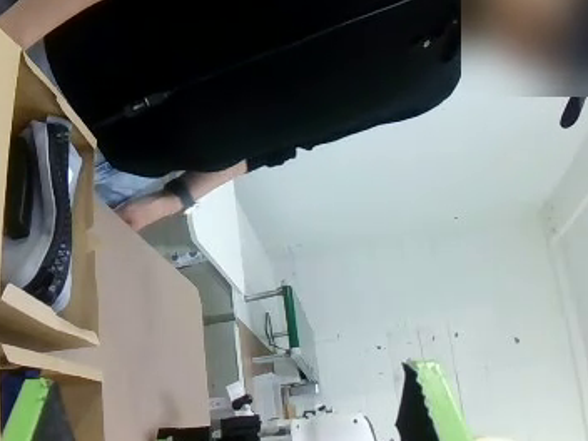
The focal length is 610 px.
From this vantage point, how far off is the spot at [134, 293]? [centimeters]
93 cm

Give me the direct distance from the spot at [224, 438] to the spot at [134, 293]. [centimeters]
27 cm

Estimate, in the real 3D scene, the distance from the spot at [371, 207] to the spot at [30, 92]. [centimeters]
361 cm

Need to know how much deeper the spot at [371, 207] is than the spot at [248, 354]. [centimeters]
182 cm

